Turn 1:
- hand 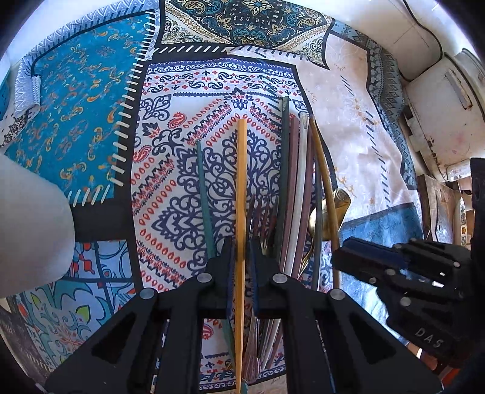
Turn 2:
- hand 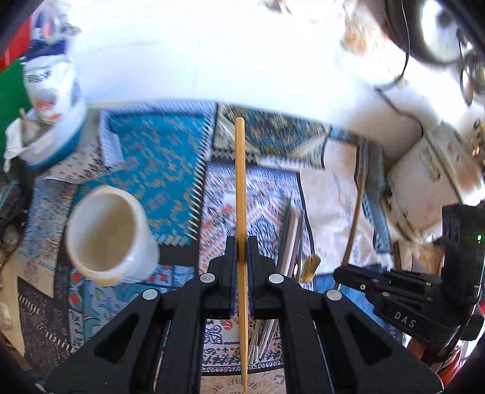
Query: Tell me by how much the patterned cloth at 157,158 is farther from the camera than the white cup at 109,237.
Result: Approx. 13.0 cm.
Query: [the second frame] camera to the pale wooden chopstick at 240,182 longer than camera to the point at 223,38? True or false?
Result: False.
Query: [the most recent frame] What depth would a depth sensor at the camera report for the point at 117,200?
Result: Approx. 15.3 cm.
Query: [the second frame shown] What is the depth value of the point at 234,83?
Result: Approx. 28.7 cm.
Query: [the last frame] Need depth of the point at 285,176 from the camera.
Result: Approx. 33.8 cm.
